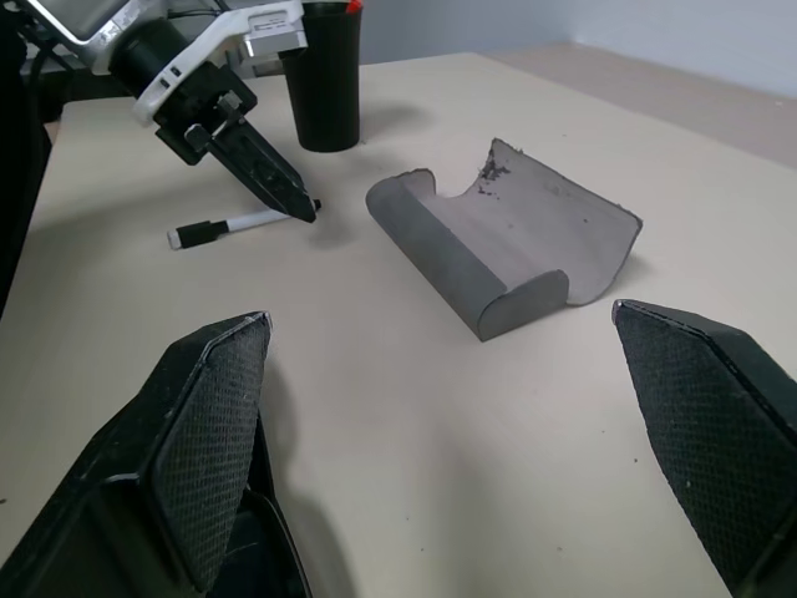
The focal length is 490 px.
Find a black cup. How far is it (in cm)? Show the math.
Position in the image: (321, 75)
Opposite edges: (285, 75), (357, 77)
Apparent size = sqrt((357 - 285)^2 + (77 - 75)^2) = 72 px
Real size ≈ 5.9 cm
Depth = focal length * real size / apparent size = 490 * 5.9 / 72 = 40.2 cm
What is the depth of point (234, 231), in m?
0.328
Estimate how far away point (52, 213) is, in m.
0.359
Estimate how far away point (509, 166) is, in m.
0.321
